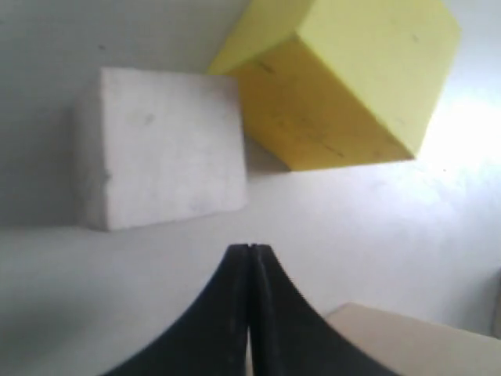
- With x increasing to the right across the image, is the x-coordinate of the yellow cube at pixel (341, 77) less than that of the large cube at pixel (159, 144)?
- no
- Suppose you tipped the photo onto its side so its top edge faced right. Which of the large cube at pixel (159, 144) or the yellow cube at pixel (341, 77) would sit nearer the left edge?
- the large cube
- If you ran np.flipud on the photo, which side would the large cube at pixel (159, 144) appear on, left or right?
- left
